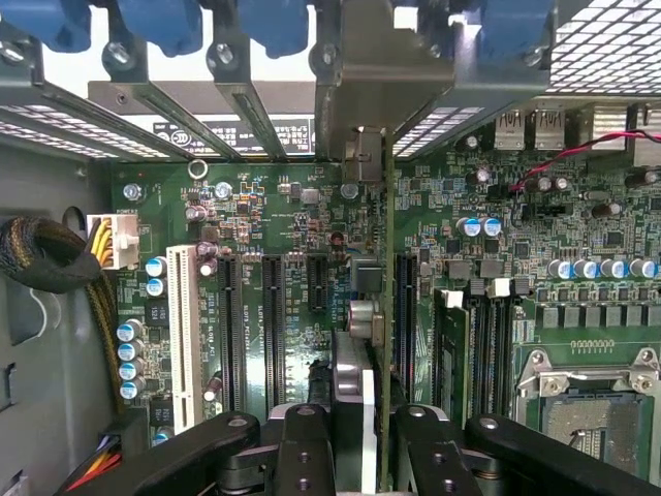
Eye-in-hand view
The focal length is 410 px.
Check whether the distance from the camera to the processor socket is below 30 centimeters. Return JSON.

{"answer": true}

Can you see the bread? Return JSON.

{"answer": false}

